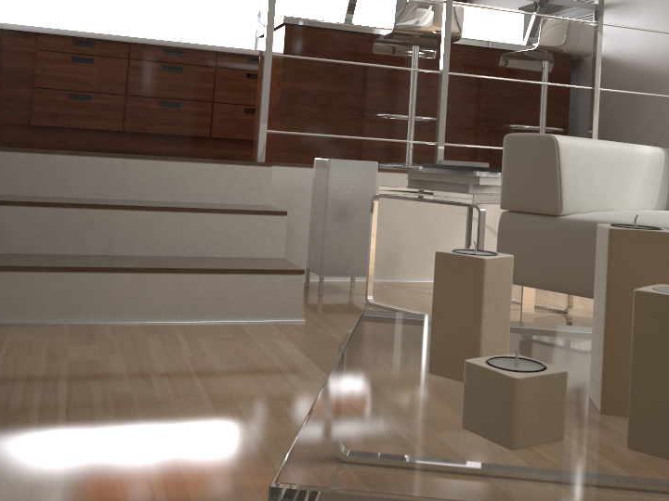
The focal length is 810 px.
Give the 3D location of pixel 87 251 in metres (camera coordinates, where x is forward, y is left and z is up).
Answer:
(2.49, 0.73, 0.00)

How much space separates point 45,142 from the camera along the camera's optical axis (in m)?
5.68

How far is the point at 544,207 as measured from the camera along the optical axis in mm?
2024

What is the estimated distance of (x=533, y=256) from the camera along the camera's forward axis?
2053 millimetres

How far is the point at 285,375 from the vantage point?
6.12 feet

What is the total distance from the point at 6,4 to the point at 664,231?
5.98 metres

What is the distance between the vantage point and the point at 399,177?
3.29 meters

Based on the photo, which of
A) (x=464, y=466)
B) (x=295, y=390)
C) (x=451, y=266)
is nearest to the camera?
(x=464, y=466)

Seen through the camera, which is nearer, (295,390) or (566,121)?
(295,390)

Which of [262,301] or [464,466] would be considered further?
[262,301]

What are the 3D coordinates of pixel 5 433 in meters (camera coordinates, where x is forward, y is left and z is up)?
(1.43, 0.54, -0.29)

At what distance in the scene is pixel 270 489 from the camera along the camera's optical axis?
2.03 ft

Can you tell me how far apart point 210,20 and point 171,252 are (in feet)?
14.3

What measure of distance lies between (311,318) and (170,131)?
3.73m

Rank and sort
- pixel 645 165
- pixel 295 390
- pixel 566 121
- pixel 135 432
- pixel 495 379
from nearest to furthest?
pixel 495 379 < pixel 135 432 < pixel 295 390 < pixel 645 165 < pixel 566 121

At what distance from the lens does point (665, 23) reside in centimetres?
420

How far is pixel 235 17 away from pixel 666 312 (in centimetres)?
626

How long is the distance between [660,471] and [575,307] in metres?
2.36

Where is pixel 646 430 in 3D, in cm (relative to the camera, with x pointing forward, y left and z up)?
(71, -26, -15)

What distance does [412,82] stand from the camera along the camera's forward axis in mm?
4171

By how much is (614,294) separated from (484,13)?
5.76m

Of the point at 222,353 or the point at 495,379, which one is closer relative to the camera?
the point at 495,379

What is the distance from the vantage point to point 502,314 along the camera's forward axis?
3.02ft
